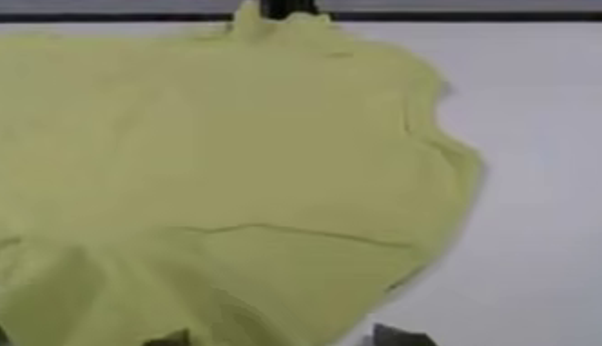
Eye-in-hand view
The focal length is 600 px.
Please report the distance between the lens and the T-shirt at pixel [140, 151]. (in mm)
393 mm
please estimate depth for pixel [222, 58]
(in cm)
55.7 cm
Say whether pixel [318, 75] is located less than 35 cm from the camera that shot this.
no
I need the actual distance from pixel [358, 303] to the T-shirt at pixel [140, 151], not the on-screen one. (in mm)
197 mm
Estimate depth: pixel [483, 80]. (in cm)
51.4 cm
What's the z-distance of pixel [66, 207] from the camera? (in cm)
33.6 cm
